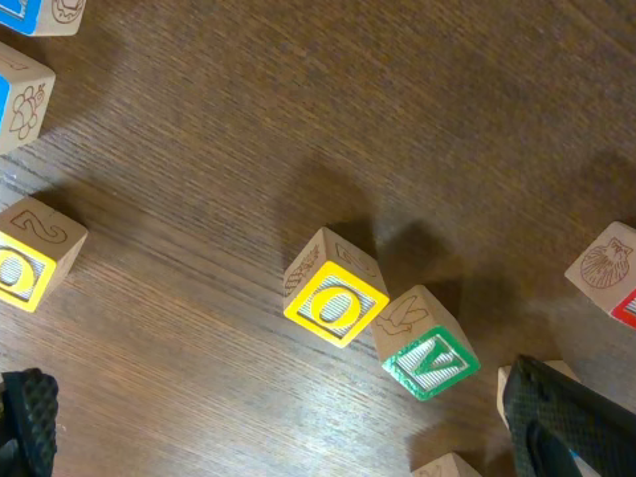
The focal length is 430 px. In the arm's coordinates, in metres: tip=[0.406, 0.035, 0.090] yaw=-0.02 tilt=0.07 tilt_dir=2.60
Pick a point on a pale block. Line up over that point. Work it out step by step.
Pale block: pixel (630, 273)
Going straight down, the gripper lands at: (278, 224)
Error right in the image ≈ 0.132 m
Error up in the image ≈ -0.005 m
Image right, in the arm's axes = (cos(yaw), sin(yaw)) = (cos(-0.02), sin(-0.02)) = (1.000, -0.020)
Image up, in the arm's axes = (-sin(yaw), cos(yaw)) = (0.020, 1.000)
Move = error right * image right + error up * image up = 0.132 * (1.000, -0.020) + (-0.005) * (0.020, 1.000) = (0.132, -0.008) m
Goal = tip + move = (0.406, 0.035) + (0.132, -0.008) = (0.538, 0.027) m
Distance to move = sqrt(0.132^2 + (-0.008)^2) = 0.132 m
Lined up already (within 0.02 m)? 0.132 >= 0.02, so no
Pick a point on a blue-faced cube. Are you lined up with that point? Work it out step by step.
Blue-faced cube: pixel (32, 24)
Going straight down, the gripper lands at: (278, 224)
Error right in the image ≈ -0.075 m
Error up in the image ≈ 0.076 m
Image right, in the arm's axes = (cos(yaw), sin(yaw)) = (cos(-0.02), sin(-0.02)) = (1.000, -0.020)
Image up, in the arm's axes = (-sin(yaw), cos(yaw)) = (0.020, 1.000)
Move = error right * image right + error up * image up = -0.075 * (1.000, -0.020) + 0.076 * (0.020, 1.000) = (-0.073, 0.077) m
Goal = tip + move = (0.406, 0.035) + (-0.073, 0.077) = (0.333, 0.112) m
Distance to move = sqrt((-0.073)^2 + 0.077^2) = 0.106 m
Lined up (within 0.02 m)? 0.106 >= 0.02, so no
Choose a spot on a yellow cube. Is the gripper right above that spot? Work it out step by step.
Yellow cube: pixel (29, 240)
Going straight down, the gripper lands at: (278, 224)
Error right in the image ≈ -0.095 m
Error up in the image ≈ 0.001 m
Image right, in the arm's axes = (cos(yaw), sin(yaw)) = (cos(-0.02), sin(-0.02)) = (1.000, -0.020)
Image up, in the arm's axes = (-sin(yaw), cos(yaw)) = (0.020, 1.000)
Move = error right * image right + error up * image up = -0.095 * (1.000, -0.020) + 0.001 * (0.020, 1.000) = (-0.095, 0.003) m
Goal = tip + move = (0.406, 0.035) + (-0.095, 0.003) = (0.311, 0.038) m
Distance to move = sqrt((-0.095)^2 + 0.003^2) = 0.095 m
Lined up (within 0.02 m)? 0.095 >= 0.02, so no
